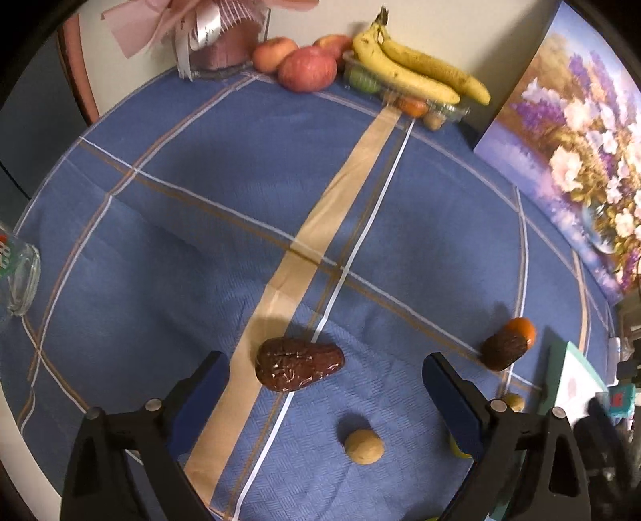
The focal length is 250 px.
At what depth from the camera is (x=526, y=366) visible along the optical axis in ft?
0.620

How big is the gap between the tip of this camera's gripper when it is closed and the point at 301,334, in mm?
35

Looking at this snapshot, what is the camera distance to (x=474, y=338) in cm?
18.5

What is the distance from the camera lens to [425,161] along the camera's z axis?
243 mm

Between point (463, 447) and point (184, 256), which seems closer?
point (463, 447)

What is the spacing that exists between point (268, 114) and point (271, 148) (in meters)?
0.064

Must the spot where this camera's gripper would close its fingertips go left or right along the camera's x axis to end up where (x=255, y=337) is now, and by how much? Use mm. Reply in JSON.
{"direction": "left", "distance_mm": 45}

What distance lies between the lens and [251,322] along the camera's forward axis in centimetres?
15.7

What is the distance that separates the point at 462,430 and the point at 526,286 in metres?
0.248

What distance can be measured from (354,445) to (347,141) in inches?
10.62

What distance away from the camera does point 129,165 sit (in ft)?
0.583

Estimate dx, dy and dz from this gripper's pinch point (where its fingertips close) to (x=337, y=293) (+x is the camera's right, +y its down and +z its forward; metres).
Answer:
(0.010, -0.026, 0.044)

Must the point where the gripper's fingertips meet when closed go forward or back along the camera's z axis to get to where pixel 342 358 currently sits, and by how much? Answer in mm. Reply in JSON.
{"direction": "forward", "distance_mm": 19}

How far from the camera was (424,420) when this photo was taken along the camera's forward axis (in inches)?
6.16

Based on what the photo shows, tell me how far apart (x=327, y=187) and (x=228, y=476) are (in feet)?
0.790

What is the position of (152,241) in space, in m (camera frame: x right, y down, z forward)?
(-0.137, -0.032, 0.160)

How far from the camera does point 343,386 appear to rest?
156 millimetres

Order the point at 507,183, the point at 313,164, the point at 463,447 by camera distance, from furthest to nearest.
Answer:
the point at 507,183 → the point at 313,164 → the point at 463,447

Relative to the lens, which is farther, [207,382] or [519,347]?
[519,347]

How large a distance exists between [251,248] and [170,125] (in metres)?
0.206

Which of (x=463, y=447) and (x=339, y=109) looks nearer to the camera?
(x=463, y=447)

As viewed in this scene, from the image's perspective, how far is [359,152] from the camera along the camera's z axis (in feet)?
0.738

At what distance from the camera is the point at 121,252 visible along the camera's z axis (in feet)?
0.499

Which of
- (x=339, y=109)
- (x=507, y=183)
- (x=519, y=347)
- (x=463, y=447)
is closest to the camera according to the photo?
(x=463, y=447)

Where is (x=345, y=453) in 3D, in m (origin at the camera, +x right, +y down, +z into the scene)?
(0.014, 0.112, 0.131)

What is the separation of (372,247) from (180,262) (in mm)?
150

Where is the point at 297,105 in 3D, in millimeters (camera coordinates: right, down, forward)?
(-33, -213, 240)
